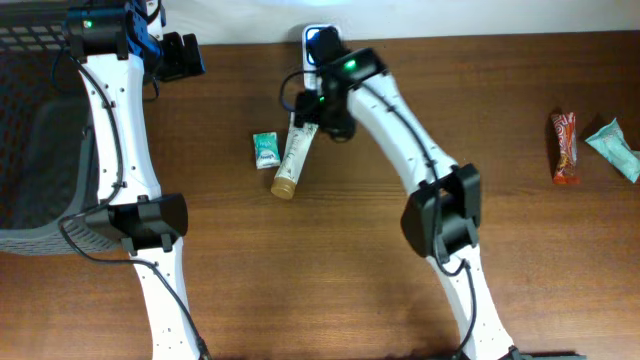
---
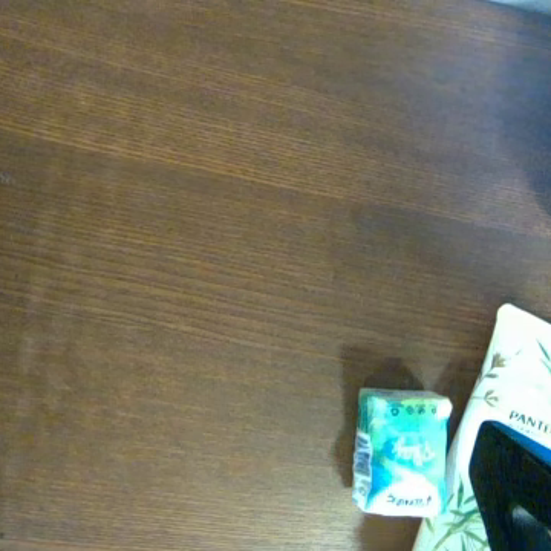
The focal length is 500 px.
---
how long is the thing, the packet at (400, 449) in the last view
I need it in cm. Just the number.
7.7
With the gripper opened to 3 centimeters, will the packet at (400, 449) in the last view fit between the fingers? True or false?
False
